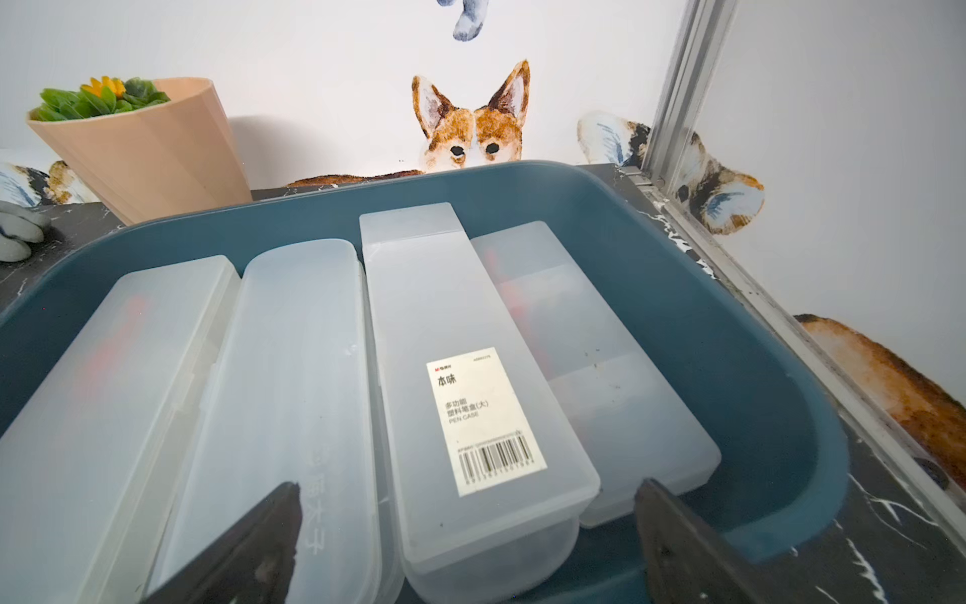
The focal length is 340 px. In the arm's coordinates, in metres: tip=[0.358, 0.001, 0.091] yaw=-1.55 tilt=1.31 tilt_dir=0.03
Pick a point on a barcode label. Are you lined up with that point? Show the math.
Barcode label: at (471, 366)
Going straight down, the gripper lands at: (474, 526)
Offset right in the image ≈ -0.002 m
Offset up in the image ≈ 0.059 m
Image right, in the arm's axes = (cos(yaw), sin(yaw)) = (cos(-1.55), sin(-1.55)) = (0.021, -1.000)
Image up, in the arm's axes = (-sin(yaw), cos(yaw)) = (1.000, 0.021)
Move = offset right * image right + offset up * image up = -0.002 * (0.021, -1.000) + 0.059 * (1.000, 0.021) = (0.059, 0.003) m
Goal = tip + move = (0.358, 0.001) + (0.059, 0.003) = (0.417, 0.004) m
Distance to move = sqrt(0.059^2 + 0.003^2) = 0.059 m
Lined up (within 0.02 m)? 0.059 >= 0.02, so no
